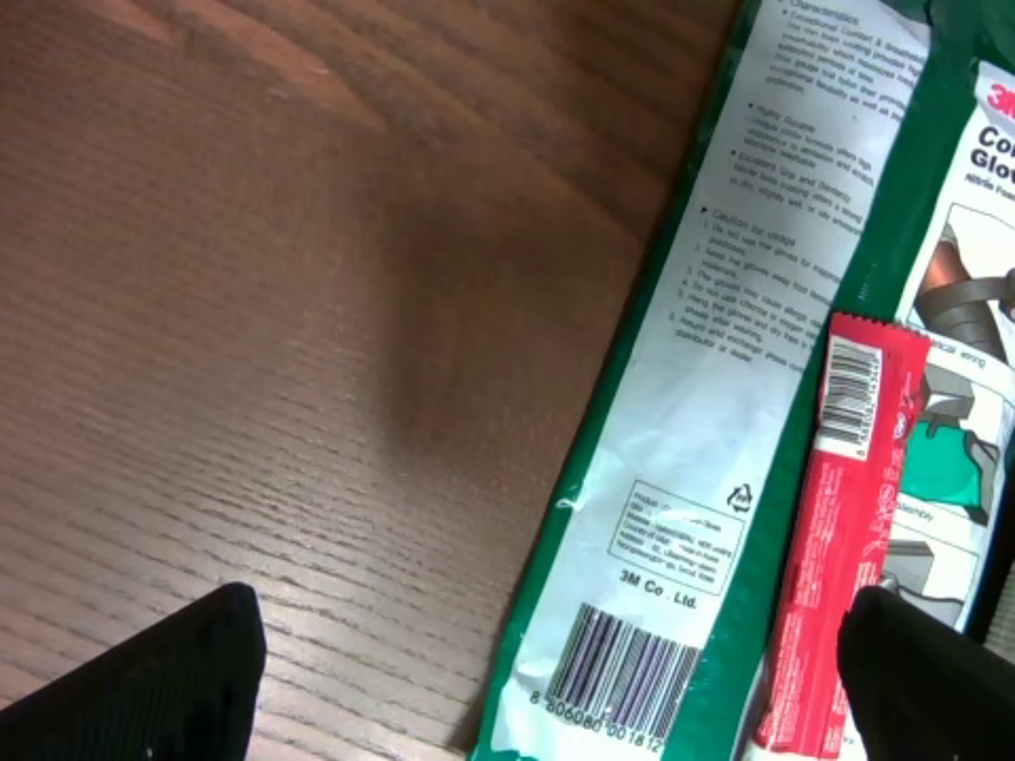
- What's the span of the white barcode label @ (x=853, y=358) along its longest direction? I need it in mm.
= 31
